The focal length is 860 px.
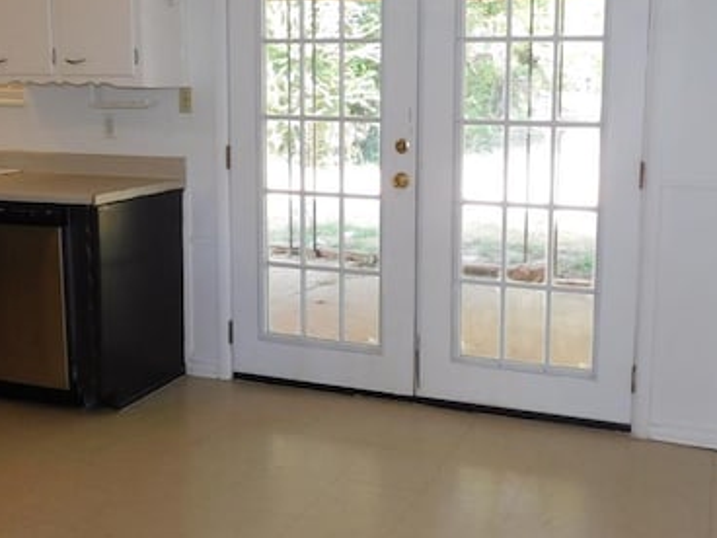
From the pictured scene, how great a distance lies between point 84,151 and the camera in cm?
400

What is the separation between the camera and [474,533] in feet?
8.62

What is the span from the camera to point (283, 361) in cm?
384

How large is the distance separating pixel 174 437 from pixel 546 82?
1926 mm

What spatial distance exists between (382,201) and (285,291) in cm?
63

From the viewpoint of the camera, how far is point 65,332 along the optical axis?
3.44 m

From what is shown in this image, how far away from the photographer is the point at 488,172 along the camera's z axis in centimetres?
331

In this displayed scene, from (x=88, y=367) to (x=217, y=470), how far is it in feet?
2.59

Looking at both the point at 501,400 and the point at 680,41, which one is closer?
the point at 680,41

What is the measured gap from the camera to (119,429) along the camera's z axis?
339 centimetres

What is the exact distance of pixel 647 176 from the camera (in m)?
3.07

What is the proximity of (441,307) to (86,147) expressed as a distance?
1.81 meters

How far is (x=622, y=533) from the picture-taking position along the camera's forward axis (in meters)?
2.61

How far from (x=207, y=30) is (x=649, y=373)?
227cm

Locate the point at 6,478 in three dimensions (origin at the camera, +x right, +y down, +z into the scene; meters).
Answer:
(-1.17, 0.69, 3.00)

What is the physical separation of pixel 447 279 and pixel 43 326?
1.60 metres

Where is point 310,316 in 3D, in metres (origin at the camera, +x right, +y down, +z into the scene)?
(-0.20, 0.20, 3.77)

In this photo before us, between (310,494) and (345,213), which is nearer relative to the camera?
(310,494)

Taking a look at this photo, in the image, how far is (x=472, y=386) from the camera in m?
3.51

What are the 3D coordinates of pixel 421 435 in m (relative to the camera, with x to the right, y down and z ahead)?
(0.24, 0.63, 3.33)

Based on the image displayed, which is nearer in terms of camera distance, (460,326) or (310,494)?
(310,494)
